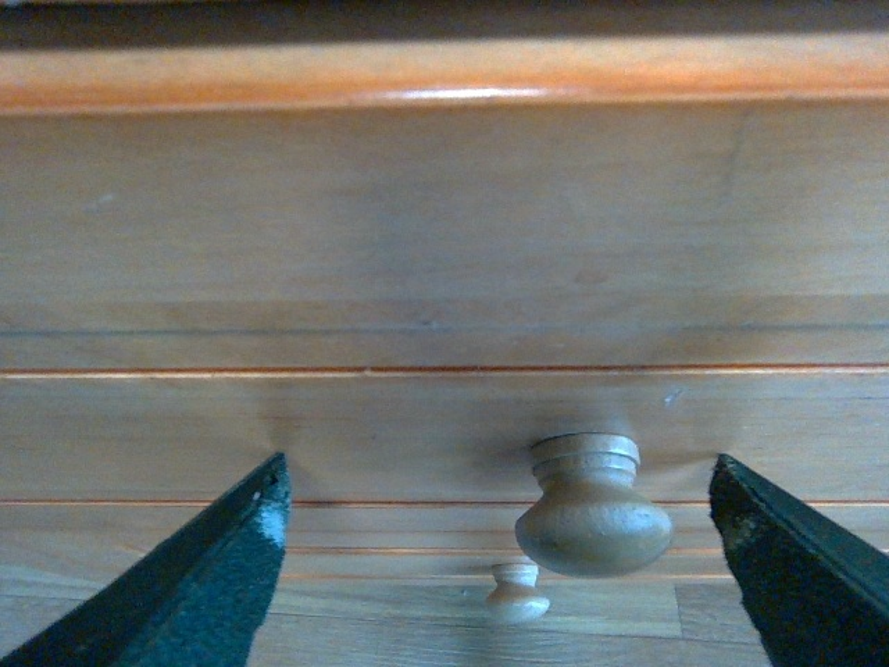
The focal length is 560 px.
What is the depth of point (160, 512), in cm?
14.0
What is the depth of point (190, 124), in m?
0.042
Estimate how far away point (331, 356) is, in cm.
7.0
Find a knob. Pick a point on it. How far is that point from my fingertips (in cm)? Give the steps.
Where the fingertips would meet: at (488, 464), depth ≈ 10.0 cm
Knob: at (591, 527), depth ≈ 8.3 cm
Ahead = object depth - fingertip depth = 8.3 - 10.0 = -1.7 cm
Right of the fingertips ≈ 1.4 cm
Down from the fingertips ≈ 0.6 cm
Distance = √(ahead² + right² + down²) = √((-1.7)² + 1.4² + 0.6²) = 2.3 cm
